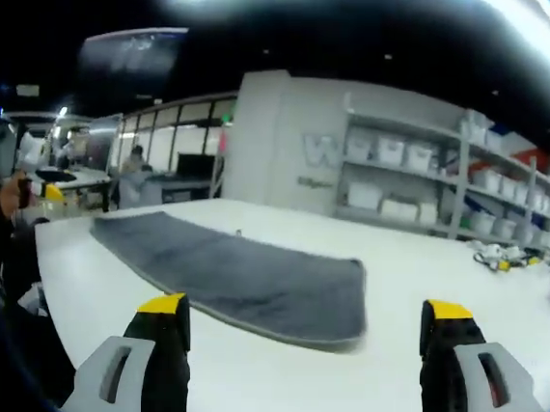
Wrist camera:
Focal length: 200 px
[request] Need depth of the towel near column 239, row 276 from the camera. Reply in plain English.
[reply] The depth is 0.35 m.
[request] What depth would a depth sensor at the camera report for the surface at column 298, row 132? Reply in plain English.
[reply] That's 2.79 m.
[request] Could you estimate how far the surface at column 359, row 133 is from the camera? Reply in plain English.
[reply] About 2.48 m.
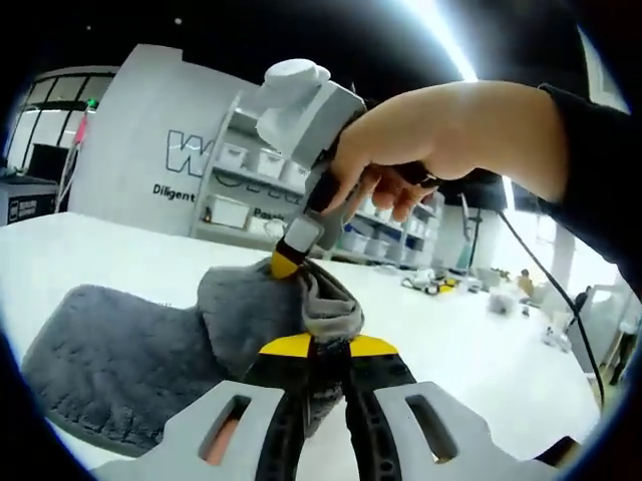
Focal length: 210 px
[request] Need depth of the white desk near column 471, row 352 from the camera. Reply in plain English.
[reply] The depth is 0.29 m.
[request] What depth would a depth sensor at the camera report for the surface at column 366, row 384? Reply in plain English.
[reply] That's 0.07 m.
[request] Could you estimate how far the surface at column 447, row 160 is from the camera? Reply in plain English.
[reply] About 0.12 m.
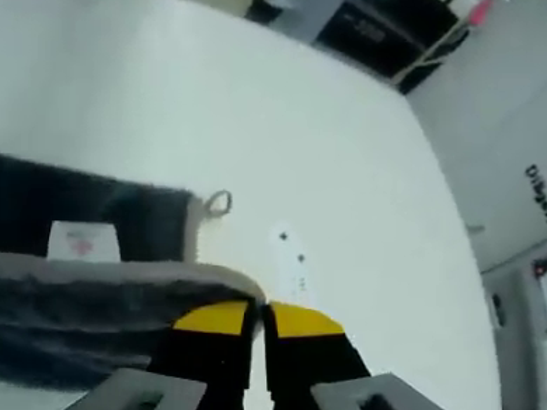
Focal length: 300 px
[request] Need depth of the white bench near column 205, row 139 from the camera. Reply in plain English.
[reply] The depth is 0.35 m.
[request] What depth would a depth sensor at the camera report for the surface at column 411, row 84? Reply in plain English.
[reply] That's 2.31 m.
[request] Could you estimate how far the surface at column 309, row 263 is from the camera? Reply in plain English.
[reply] About 0.35 m.
